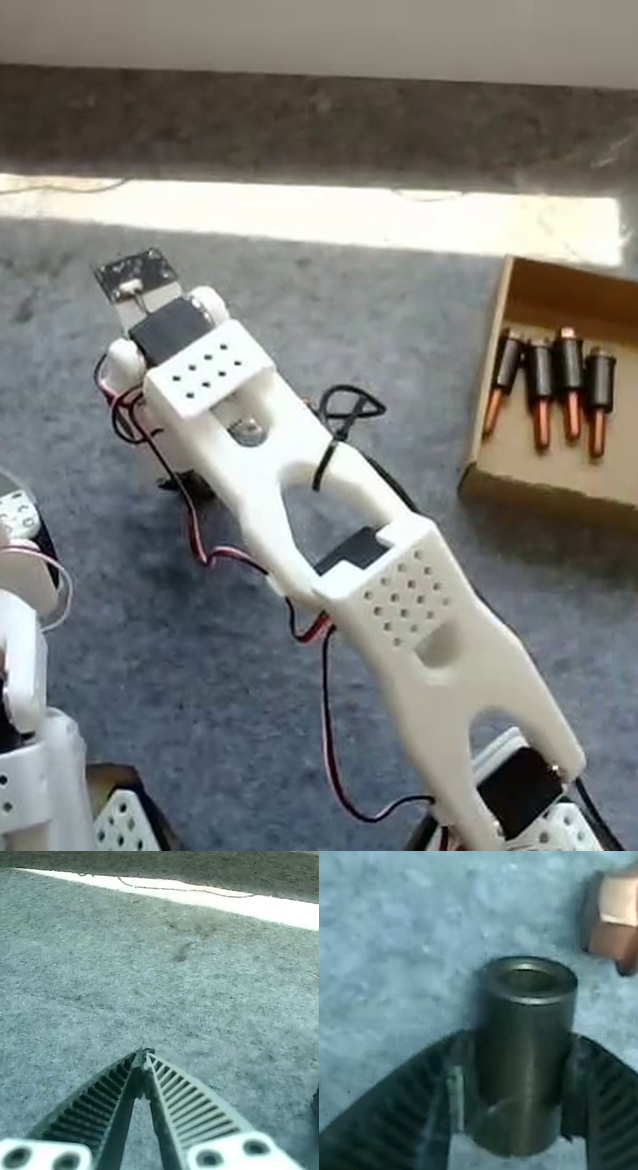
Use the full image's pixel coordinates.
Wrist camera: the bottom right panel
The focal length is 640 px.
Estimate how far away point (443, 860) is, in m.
0.116
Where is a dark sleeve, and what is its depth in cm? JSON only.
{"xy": [526, 1035], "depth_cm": 10.7}
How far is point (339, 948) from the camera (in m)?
0.123
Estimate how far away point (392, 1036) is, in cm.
13.1
